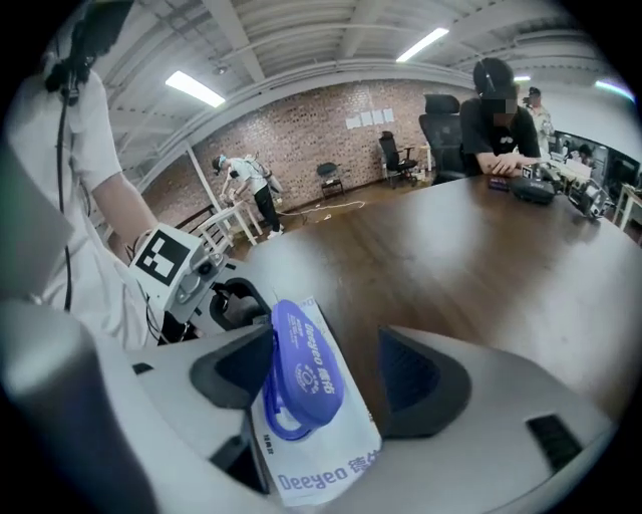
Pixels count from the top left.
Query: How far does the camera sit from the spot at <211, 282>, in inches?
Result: 6.6 in
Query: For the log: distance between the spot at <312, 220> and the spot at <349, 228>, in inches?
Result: 96.8 in
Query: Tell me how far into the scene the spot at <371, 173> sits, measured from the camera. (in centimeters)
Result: 336.9 cm
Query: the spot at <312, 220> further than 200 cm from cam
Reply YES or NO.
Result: YES
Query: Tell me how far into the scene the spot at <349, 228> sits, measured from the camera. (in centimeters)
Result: 38.0 cm
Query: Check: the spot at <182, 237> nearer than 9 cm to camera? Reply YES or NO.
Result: NO
